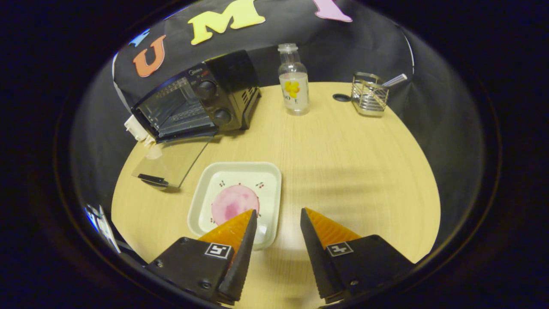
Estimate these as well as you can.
**Question:** So how far is the white tray at 240,168 from the small black cap at 342,97 in centimetres?
**Answer:** 33.9 cm

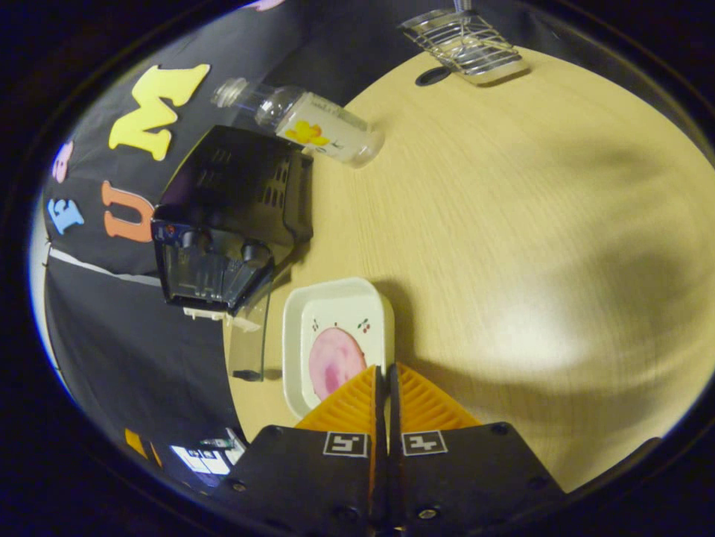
**Question:** So how far is pixel 481,345 from the oven at 231,224 in centimetres?
**Answer:** 24.9 cm

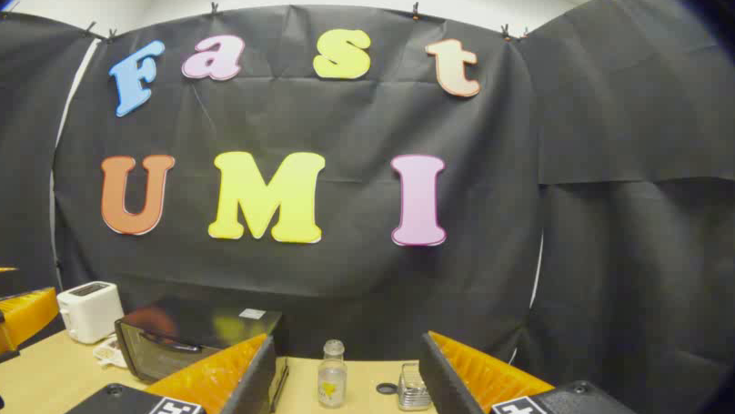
**Question:** So how far is pixel 366,202 from pixel 277,209 in centimetres?
**Answer:** 26.5 cm

